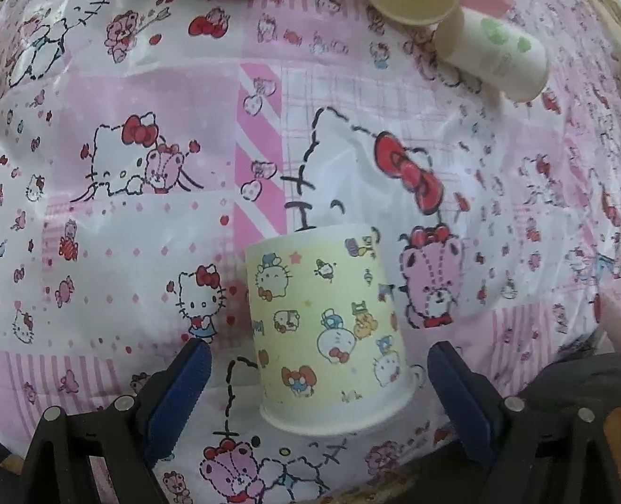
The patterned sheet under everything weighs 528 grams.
How far from the camera would you say the pink cartoon bedspread @ column 138, row 226 is? Use a full sentence.
From the lens, the pink cartoon bedspread @ column 138, row 226 is about 13.0 cm away.
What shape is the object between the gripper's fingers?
It is shaped like a tapered cylinder, wider at one end.
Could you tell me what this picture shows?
A pale yellow cup printed with cartoons sits upside down between dark gripper fingers on a pink and white cartoon-patterned sheet, with more cups near the top edge.
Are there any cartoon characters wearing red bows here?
Yes, there are cartoon cats with red bows.
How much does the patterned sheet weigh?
The patterned sheet weighs 528 grams.
